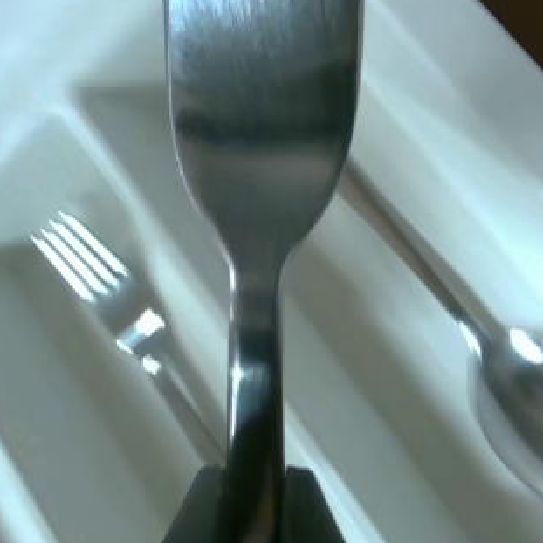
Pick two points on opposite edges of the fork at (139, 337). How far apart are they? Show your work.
Physical span: about 2.4 cm
Edge pixels: (123, 350), (165, 318)
Span in pixels = sqrt((165 - 123)^2 + (350 - 318)^2) = 53 px
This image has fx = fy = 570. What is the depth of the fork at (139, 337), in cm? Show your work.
Depth = focal length * physical span / span in pixels = 570 * 2.4 / 53 = 25.8 cm
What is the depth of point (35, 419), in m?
0.23
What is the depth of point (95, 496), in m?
0.23
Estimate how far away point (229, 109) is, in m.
0.09
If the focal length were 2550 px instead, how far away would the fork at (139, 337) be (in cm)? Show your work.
Depth = focal length * physical span / span in pixels = 2550 * 2.4 / 53 = 115.5 cm
